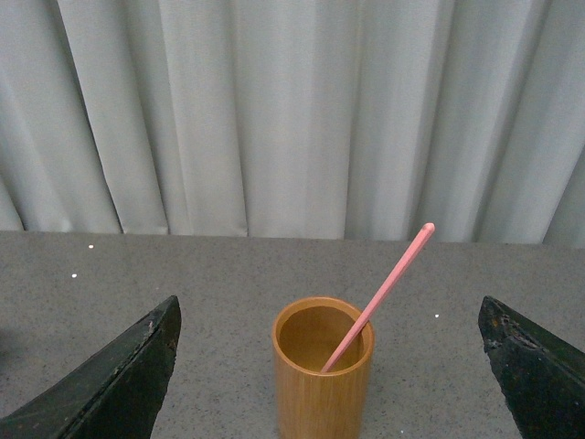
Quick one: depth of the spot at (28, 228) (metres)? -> Depth: 0.683 metres.
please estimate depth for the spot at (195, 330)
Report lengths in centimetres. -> Close to 46.0 centimetres.
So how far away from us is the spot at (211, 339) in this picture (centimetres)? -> The depth is 44.7 centimetres.
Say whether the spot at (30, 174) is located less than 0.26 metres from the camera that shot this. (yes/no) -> no
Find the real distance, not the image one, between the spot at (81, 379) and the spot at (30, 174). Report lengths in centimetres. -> Estimated: 69.2 centimetres.
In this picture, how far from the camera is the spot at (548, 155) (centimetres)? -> The depth is 57.1 centimetres.
